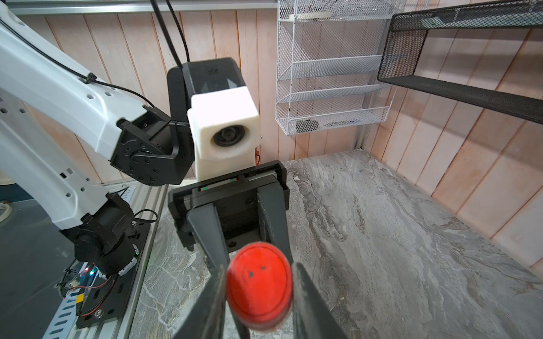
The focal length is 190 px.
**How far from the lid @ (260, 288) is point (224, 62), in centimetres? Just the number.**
11.3

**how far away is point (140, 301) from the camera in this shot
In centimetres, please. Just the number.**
33.7

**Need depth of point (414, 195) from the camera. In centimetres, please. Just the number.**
51.4

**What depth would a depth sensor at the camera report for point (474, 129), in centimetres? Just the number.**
43.1

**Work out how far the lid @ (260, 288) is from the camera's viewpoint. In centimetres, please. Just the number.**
8.1

